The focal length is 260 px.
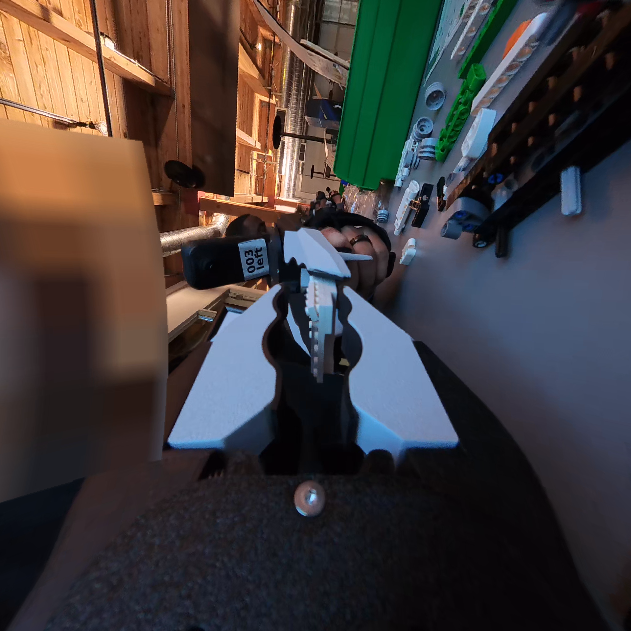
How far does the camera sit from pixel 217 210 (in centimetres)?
396.1

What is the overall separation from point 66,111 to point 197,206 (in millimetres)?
1603

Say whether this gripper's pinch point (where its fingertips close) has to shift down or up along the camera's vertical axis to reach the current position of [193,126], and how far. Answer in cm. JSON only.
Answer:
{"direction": "up", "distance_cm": 255.8}

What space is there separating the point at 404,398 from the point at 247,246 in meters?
0.227

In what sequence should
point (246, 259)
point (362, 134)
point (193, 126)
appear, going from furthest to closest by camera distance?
point (193, 126) → point (362, 134) → point (246, 259)

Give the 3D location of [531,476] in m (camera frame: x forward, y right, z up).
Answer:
(0.056, 0.046, -0.034)

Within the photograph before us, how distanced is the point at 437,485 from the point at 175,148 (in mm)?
4702

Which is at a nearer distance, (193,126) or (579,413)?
(579,413)

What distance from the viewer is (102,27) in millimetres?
2600

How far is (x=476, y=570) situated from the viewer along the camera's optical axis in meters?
0.041

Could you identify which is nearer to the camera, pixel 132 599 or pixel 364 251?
pixel 132 599

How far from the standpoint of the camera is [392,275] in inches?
13.17

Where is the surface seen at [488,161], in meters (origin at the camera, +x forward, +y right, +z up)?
(0.109, 0.071, 0.063)

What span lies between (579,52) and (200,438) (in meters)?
0.154

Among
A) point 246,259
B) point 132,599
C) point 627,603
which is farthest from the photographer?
point 246,259

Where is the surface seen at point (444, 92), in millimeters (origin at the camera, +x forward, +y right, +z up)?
(253, 124, 214)

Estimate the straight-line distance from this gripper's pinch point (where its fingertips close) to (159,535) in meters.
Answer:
0.122

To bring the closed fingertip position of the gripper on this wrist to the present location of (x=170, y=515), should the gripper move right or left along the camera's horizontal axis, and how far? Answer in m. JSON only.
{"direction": "left", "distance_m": 0.025}

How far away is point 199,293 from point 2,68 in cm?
257.2

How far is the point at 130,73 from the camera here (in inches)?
106.52

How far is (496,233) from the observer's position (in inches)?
5.01

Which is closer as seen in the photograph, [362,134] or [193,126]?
[362,134]

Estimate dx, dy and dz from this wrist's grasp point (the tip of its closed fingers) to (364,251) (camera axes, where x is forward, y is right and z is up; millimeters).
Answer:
(85, 45, 42)

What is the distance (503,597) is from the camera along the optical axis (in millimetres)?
39

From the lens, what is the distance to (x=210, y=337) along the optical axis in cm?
70.0

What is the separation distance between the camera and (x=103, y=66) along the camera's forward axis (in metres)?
2.250
